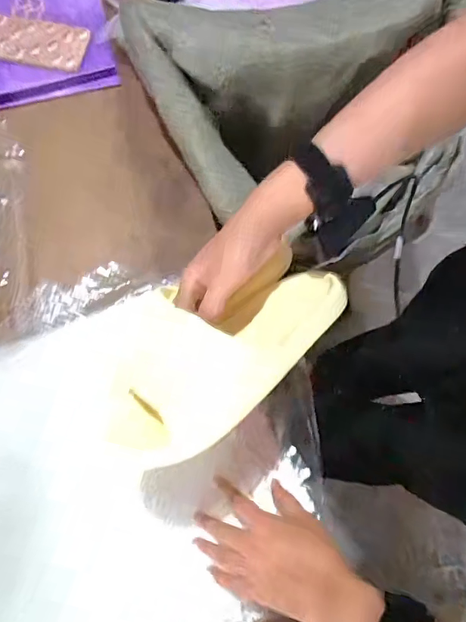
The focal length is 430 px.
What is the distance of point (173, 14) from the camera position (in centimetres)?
55.7

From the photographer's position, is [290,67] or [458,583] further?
[458,583]

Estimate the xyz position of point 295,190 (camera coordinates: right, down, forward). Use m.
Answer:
(0.051, -0.099, 0.354)

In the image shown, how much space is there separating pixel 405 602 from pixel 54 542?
330 mm

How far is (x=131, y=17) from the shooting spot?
0.561m

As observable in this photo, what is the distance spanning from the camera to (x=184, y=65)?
56.9 cm

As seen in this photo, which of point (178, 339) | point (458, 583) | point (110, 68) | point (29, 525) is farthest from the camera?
point (458, 583)

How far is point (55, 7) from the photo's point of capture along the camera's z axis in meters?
0.618

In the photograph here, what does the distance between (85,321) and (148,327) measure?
12.9cm

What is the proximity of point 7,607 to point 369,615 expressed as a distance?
0.328 m

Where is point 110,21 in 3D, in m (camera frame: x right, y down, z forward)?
(-0.188, -0.444, 0.629)

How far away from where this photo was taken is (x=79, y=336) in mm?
538

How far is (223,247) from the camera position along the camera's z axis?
36.9cm

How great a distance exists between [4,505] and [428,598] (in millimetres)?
1042

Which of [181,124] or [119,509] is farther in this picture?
[181,124]

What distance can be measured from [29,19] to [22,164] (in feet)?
0.808

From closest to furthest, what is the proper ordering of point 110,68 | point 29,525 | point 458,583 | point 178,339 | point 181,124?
point 178,339 < point 29,525 < point 181,124 < point 110,68 < point 458,583

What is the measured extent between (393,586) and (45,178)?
3.873 feet

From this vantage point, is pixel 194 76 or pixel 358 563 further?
pixel 358 563

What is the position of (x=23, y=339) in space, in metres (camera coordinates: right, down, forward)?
(-0.257, 0.034, 0.522)

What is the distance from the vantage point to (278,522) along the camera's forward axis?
0.415 m

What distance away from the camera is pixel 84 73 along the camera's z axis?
597 mm

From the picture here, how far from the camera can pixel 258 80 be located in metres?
0.591
